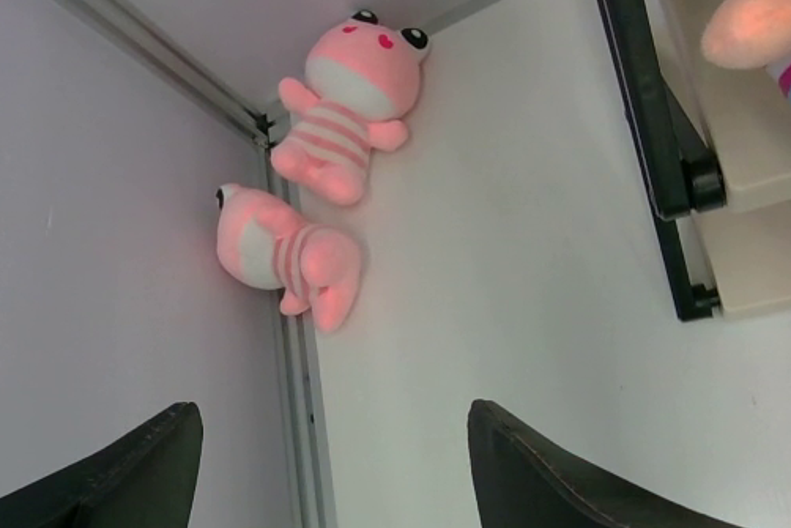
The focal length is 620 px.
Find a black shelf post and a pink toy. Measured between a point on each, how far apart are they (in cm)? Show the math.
Black shelf post: pixel (683, 175), depth ≈ 26.9 cm
Pink toy: pixel (363, 68), depth ≈ 58.4 cm
Offset in the image plane ≈ 22.2 cm
Depth offset = 58.4 − 26.9 = 31.5 cm
Total distance = √(offset in the image plane² + depth offset²) = √(22.2² + 31.5²) = 38.5 cm
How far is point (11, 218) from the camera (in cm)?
45.5
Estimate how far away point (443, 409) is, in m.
0.546
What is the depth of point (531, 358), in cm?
51.5
